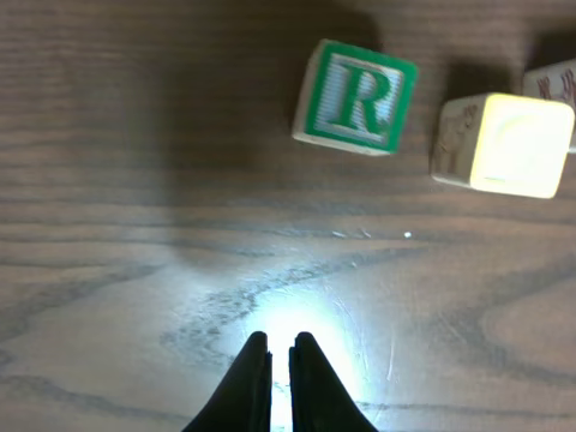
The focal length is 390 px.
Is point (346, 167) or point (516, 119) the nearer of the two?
point (516, 119)

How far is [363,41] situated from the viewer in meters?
0.143

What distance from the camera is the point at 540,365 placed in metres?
0.175

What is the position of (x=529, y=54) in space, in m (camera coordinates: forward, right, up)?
(0.149, 0.092, 0.061)

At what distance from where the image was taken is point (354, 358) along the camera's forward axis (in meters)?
0.166

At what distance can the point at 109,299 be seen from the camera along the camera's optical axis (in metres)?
0.152

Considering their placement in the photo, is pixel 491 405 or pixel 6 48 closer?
pixel 6 48

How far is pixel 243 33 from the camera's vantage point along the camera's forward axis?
0.139m

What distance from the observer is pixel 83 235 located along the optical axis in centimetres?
14.7

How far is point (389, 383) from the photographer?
17.0 centimetres

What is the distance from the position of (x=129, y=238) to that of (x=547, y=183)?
0.486 feet

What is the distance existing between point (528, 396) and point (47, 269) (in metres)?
0.213

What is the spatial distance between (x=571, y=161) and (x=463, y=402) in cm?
11.3

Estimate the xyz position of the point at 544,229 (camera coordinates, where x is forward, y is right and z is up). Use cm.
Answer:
(16.3, 10.6, -0.6)

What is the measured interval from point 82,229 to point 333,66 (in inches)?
4.29

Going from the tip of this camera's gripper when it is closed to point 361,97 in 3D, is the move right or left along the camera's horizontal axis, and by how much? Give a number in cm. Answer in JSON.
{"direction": "right", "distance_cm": 2.6}

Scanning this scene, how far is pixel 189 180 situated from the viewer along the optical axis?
147mm

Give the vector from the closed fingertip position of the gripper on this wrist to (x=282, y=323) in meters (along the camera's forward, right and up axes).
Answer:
(0.066, 0.001, -0.010)

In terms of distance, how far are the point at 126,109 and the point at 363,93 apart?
84 mm

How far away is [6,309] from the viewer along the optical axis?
0.489ft

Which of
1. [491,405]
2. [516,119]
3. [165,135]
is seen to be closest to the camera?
[516,119]

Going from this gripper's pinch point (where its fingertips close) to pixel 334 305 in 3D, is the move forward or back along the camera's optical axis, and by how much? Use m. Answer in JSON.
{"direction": "forward", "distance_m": 0.066}

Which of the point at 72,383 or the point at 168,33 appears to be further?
the point at 72,383

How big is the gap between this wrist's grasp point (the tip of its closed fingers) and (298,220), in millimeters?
67

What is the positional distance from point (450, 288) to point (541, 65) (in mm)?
94

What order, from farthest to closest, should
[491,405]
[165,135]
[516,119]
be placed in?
[491,405], [165,135], [516,119]

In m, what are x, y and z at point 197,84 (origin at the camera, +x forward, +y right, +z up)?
(0.140, -0.033, 0.048)
